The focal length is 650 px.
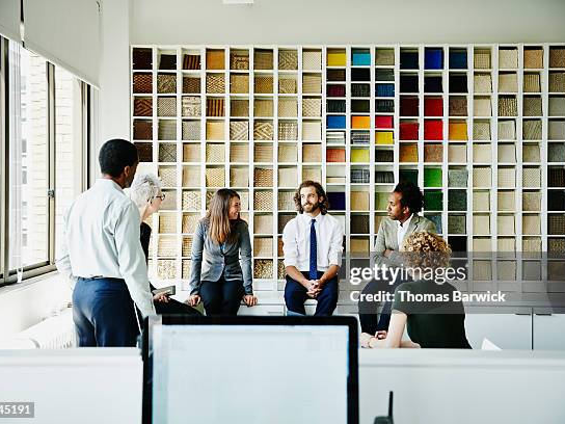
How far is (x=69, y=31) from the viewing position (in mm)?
5256

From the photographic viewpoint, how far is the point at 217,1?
6650 millimetres

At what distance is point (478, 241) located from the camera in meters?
6.37

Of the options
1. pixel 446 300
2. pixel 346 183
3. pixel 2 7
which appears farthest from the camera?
pixel 346 183

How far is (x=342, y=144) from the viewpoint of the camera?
6283 mm

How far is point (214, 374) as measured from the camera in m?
1.21

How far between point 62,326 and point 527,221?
4.36m

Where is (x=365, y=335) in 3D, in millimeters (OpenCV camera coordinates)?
(478, 712, 3765)

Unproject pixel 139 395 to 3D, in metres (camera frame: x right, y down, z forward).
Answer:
(-0.30, 0.39, 1.37)

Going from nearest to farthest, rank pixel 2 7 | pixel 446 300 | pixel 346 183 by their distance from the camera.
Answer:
pixel 446 300, pixel 2 7, pixel 346 183

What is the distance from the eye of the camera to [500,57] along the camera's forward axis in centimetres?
628

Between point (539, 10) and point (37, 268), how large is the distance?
543 centimetres

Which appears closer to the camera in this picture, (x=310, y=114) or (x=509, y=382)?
(x=509, y=382)

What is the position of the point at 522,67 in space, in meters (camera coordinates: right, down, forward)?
(2.30, -1.39, 6.24)

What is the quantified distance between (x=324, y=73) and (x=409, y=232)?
7.31 ft

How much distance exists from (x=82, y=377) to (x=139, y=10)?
5.90 metres

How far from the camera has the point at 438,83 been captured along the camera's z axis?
6.29 meters

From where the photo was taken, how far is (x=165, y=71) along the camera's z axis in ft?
20.6

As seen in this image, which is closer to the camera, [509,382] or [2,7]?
[509,382]

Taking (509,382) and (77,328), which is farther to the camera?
(77,328)

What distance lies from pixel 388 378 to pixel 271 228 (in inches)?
198

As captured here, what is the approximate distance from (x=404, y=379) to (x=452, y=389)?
10 cm

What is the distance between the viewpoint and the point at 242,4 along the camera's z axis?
263 inches
